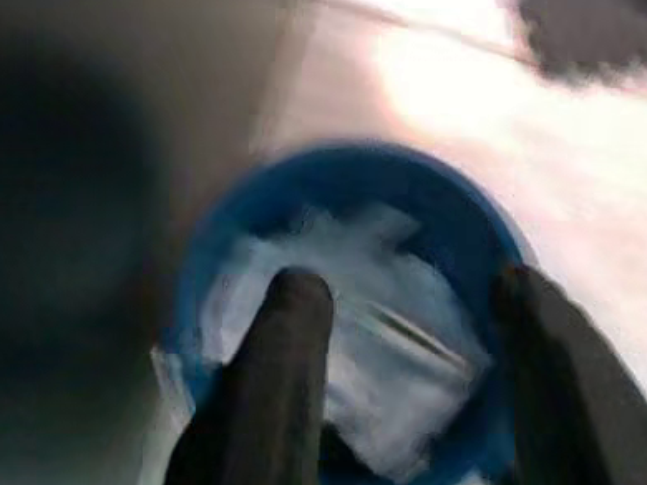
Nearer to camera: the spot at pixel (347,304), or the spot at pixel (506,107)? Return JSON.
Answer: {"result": "spot at pixel (347,304)"}
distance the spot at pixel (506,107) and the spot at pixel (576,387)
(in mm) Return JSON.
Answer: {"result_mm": 802}
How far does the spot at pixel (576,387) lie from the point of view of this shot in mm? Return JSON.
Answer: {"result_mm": 76}
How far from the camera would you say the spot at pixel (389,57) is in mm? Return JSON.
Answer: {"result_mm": 831}
